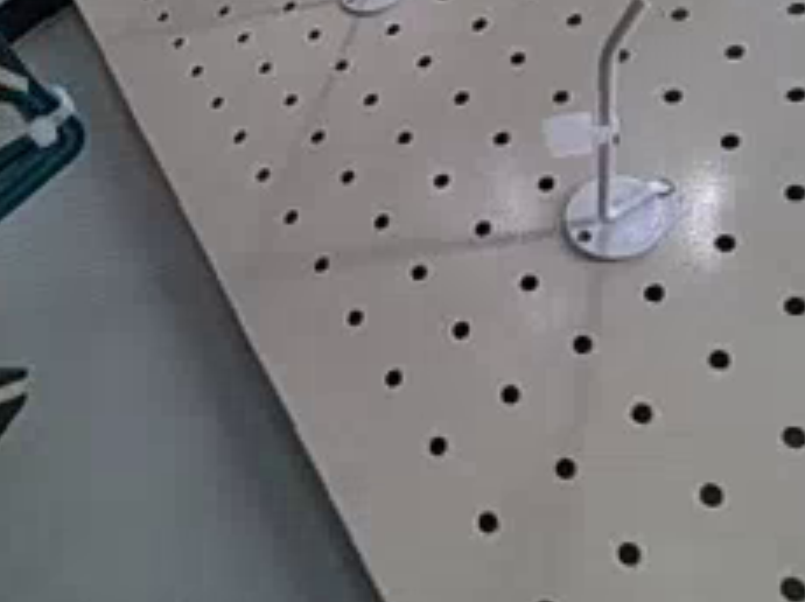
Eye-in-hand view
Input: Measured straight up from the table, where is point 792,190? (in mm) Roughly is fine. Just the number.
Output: 0
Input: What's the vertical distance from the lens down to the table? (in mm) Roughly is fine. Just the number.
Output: 243
